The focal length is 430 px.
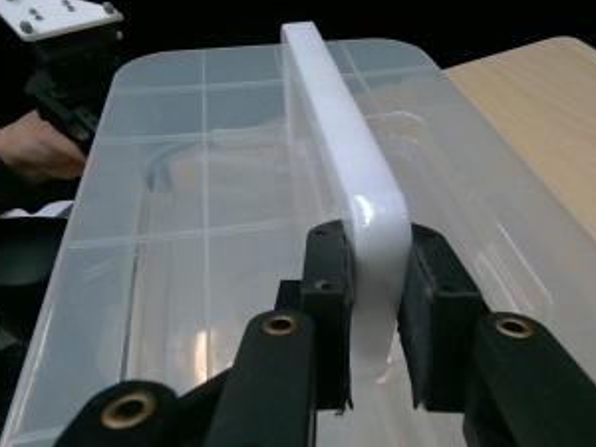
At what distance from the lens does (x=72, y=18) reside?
0.292 metres

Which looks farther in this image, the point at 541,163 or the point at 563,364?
the point at 541,163

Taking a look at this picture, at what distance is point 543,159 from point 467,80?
0.586 ft

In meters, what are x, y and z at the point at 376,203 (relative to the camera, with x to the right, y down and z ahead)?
(0.017, -0.004, 0.090)

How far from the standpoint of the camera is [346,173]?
0.323ft

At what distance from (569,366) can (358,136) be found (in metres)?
0.077

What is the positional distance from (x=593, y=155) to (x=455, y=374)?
434 mm

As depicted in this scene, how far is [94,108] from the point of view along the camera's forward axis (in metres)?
0.336

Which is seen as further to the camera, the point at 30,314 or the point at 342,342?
the point at 30,314

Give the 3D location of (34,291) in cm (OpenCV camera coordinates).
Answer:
(-24.5, 6.3, 42.0)

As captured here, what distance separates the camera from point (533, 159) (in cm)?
42.1

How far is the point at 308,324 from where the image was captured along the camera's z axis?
0.227 feet

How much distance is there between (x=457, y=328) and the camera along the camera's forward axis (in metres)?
0.073

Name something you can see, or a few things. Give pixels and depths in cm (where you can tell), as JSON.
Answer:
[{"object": "lid", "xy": [209, 185]}, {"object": "handle", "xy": [346, 148], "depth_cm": 11.1}]

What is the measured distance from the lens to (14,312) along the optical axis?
485mm

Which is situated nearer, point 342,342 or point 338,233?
point 342,342

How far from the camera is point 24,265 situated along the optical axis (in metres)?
0.426

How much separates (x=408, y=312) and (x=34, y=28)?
304mm
